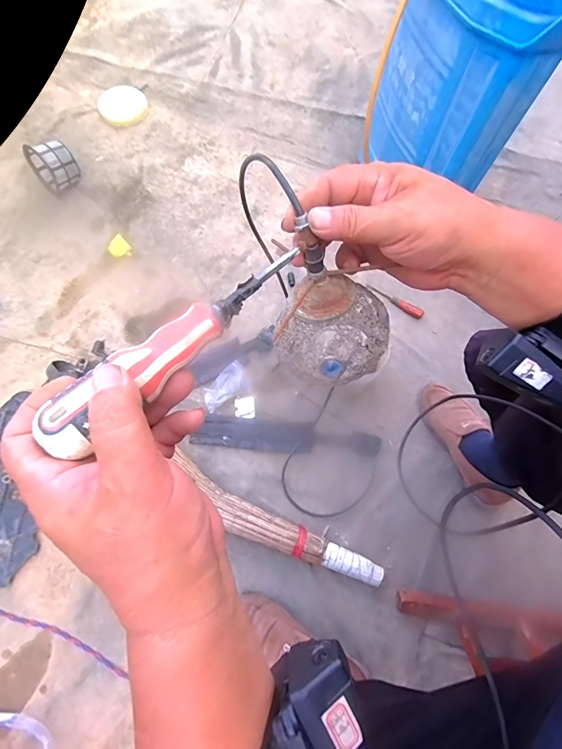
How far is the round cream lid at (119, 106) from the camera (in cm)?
105.2
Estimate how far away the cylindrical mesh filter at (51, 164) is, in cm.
91.5
